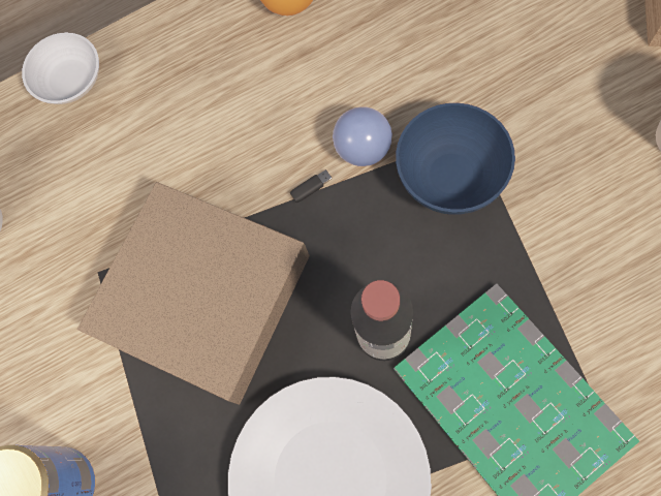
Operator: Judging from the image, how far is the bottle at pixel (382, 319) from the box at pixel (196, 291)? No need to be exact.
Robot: 220 mm
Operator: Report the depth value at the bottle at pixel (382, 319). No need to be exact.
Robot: 577 mm
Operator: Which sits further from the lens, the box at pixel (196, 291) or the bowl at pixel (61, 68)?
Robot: the bowl
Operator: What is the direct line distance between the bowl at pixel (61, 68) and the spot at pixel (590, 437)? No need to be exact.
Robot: 702 mm
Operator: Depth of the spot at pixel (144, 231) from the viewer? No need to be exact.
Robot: 735 mm
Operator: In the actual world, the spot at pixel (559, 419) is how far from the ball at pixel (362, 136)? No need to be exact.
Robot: 334 mm
